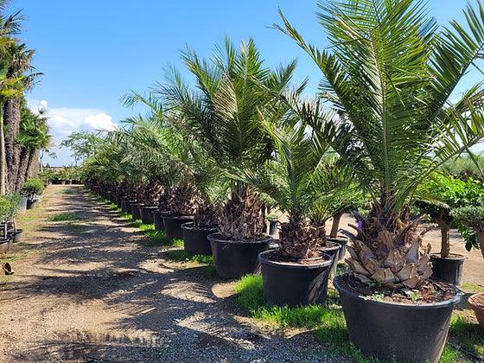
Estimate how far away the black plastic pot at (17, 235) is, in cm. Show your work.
Edge pixels: (18, 228), (18, 242)
True size ≈ 33.1 cm
Size in the image = 242 - 228 = 14 px
Focal length ≈ 380 px
Distance = focal length · true size / size in the image = 380 · 33.1 / 14 = 898.4 cm
